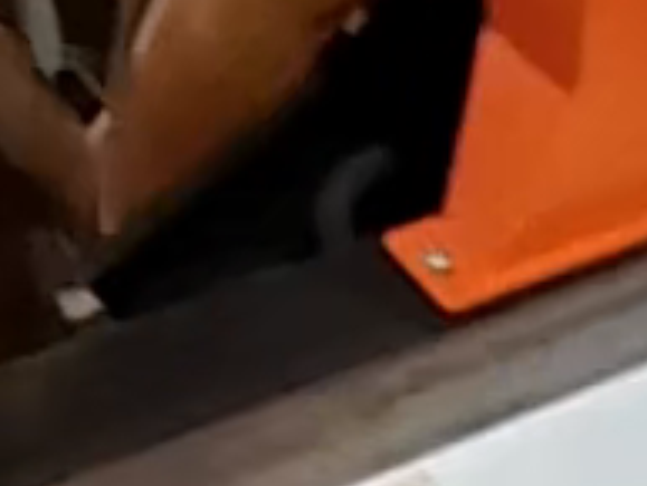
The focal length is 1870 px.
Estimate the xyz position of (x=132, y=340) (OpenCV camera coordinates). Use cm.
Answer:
(-6.4, 3.3, 65.2)

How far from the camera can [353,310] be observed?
66.7cm

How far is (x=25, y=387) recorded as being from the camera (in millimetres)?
630

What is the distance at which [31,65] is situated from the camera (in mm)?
1952

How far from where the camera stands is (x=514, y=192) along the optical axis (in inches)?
26.21

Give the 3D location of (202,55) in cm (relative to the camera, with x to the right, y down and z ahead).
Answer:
(-5.7, -9.0, 91.4)

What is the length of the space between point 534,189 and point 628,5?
0.074 meters

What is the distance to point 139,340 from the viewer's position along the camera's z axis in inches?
25.68

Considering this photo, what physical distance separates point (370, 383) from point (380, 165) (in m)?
0.199

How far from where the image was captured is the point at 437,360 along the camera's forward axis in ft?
2.145

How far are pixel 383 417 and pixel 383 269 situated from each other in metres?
0.057

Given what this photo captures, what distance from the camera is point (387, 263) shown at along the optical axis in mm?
680

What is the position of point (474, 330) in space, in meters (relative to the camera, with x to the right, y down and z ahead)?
(0.053, 0.031, 0.657)

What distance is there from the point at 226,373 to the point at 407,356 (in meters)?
0.063

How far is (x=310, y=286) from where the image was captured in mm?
671

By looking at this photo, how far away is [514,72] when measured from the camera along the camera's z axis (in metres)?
0.663
